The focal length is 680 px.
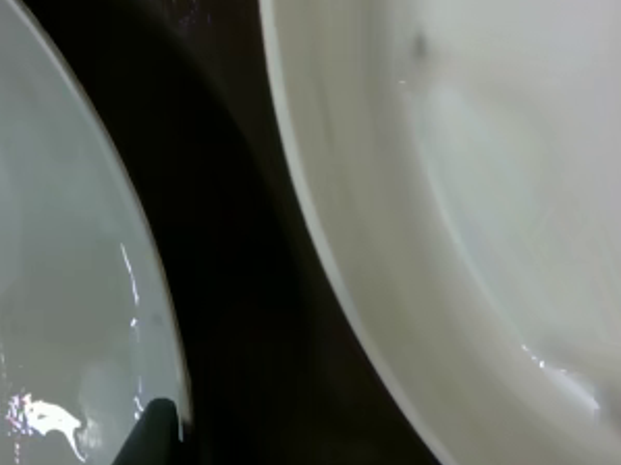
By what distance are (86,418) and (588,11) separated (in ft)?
0.319

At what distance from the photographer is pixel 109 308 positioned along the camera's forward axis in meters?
0.109

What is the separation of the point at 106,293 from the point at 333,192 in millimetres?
47

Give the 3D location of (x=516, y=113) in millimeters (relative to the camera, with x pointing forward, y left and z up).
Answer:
(88, -25, 15)

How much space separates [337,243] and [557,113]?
0.104 ft

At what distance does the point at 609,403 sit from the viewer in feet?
0.315

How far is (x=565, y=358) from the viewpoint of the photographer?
95 millimetres

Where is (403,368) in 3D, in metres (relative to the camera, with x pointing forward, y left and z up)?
(0.087, -0.011, -0.017)

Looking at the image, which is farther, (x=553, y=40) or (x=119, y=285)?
(x=119, y=285)

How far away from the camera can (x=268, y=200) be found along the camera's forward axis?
10.3 cm

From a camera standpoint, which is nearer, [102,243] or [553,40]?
[553,40]

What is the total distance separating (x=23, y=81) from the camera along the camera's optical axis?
0.103m

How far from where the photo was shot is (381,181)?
0.284 feet

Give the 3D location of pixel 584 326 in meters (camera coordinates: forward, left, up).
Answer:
(0.094, -0.034, -0.012)

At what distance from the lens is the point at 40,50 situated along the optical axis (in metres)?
0.099

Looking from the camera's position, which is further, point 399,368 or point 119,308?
point 119,308

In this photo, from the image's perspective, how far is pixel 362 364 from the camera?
0.107 meters

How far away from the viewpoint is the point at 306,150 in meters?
0.081

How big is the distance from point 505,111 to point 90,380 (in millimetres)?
78

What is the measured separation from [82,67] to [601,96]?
0.072m

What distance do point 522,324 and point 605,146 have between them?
0.025 m
